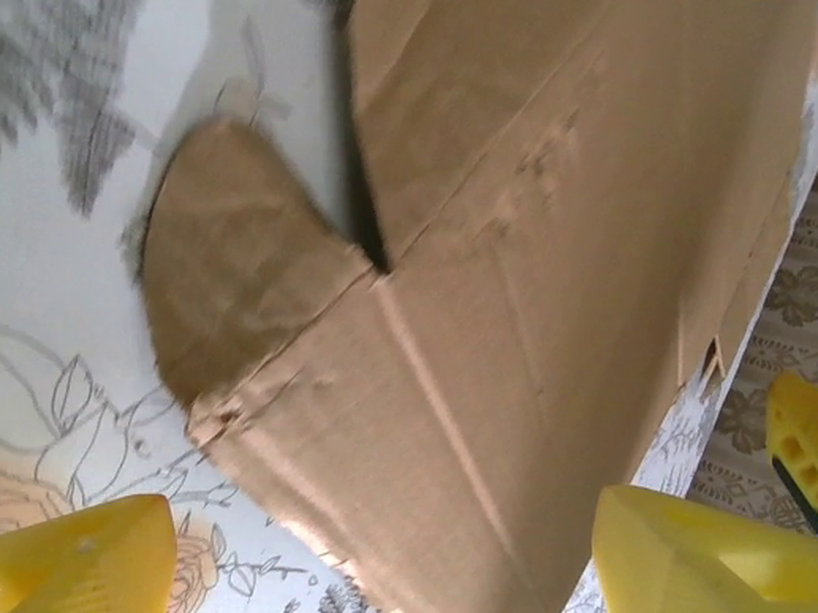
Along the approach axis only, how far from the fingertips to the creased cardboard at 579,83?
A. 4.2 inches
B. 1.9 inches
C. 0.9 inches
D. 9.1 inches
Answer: A
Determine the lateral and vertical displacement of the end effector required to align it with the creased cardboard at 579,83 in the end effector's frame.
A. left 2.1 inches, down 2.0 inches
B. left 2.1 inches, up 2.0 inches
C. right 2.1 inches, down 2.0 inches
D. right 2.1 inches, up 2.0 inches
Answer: D
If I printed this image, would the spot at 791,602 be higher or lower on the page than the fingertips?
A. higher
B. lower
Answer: B
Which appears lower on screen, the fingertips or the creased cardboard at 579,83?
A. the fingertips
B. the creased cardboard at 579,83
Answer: A
